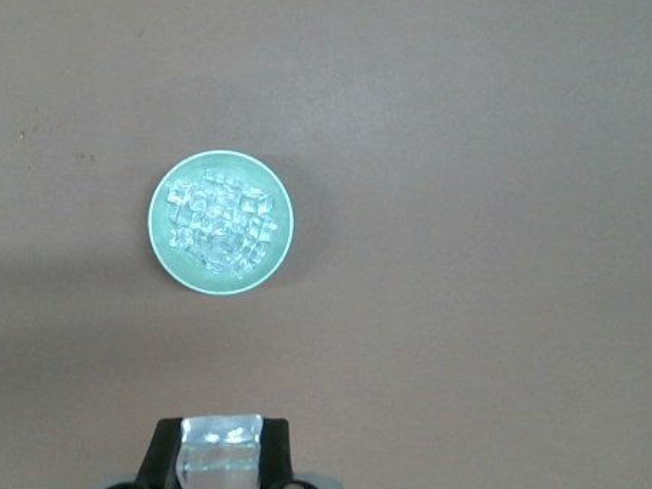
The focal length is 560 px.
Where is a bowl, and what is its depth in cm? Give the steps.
Pixel: (171, 260)
Edge pixels: (148, 222), (293, 222)
Size in pixels = 293 - 148 = 145 px
True size ~ 13.8 cm
Distance = focal length * true size / size in pixels = 560 * 13.8 / 145 = 53.3 cm
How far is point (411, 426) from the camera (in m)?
0.60
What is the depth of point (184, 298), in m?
0.57
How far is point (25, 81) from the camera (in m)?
0.54
